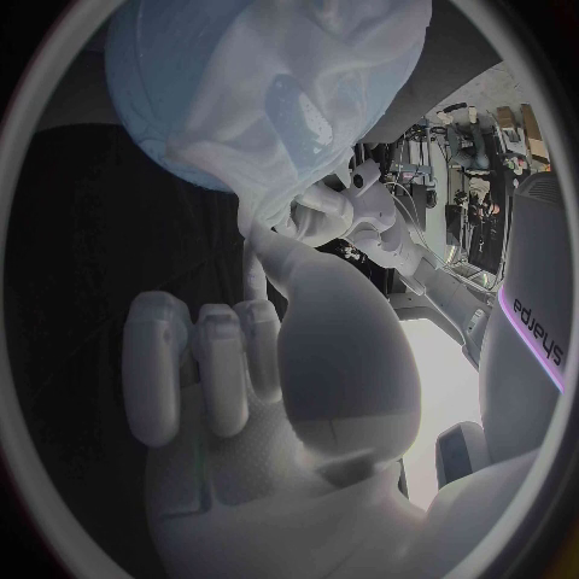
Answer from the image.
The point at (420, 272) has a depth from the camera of fourteen inches.
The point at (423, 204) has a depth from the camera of forty inches.
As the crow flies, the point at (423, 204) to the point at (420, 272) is forty-six inches.
